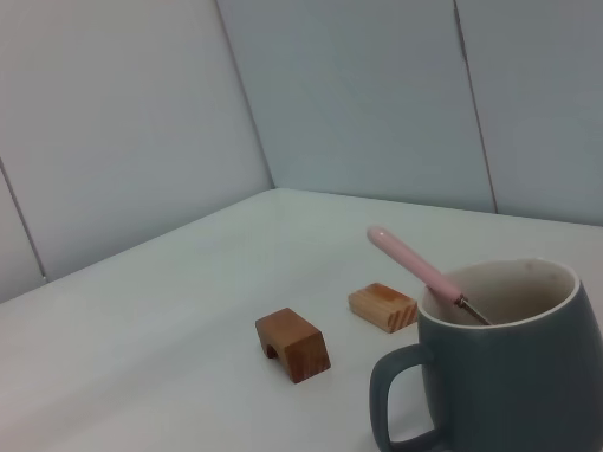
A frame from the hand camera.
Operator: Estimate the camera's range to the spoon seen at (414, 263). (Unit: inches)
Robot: 15.2
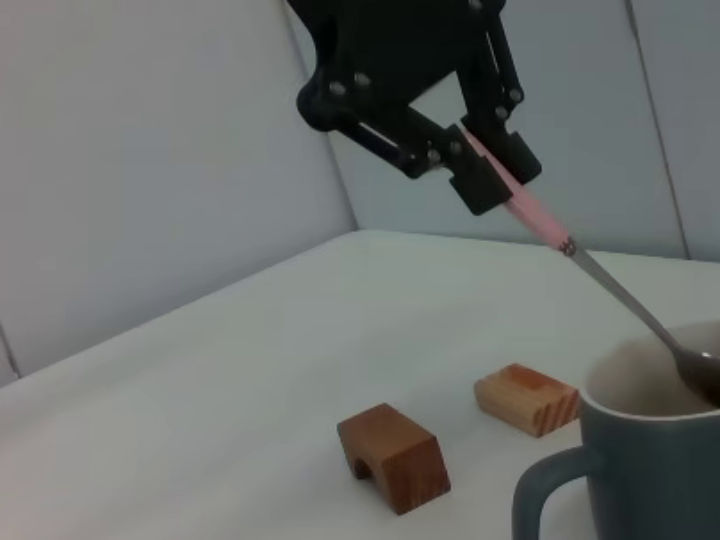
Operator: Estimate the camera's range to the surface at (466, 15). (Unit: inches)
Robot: 15.4
